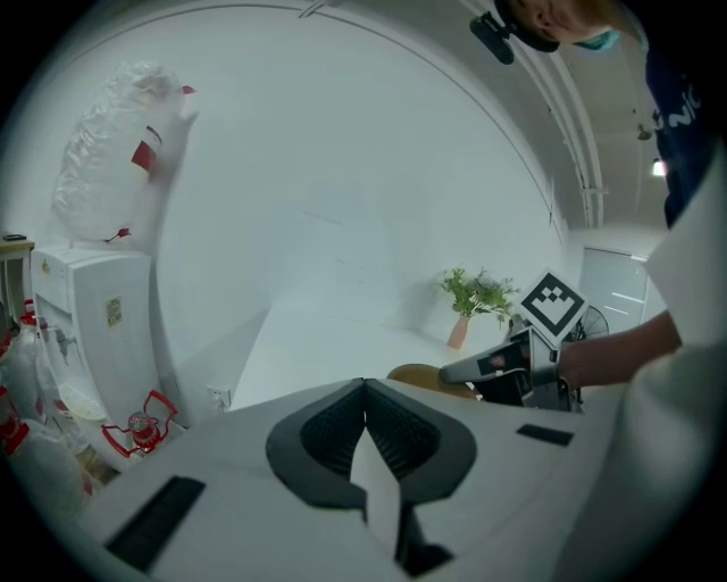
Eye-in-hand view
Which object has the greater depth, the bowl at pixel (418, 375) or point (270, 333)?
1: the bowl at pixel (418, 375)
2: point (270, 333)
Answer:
2: point (270, 333)
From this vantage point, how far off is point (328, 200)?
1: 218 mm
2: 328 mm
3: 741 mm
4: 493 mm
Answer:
4: 493 mm
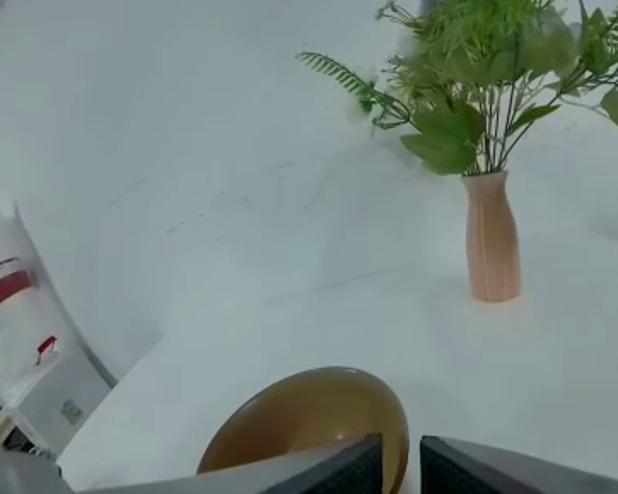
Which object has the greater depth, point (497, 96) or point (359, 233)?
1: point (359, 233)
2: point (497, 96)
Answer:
1: point (359, 233)
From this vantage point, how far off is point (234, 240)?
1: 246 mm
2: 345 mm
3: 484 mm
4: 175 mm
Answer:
3: 484 mm
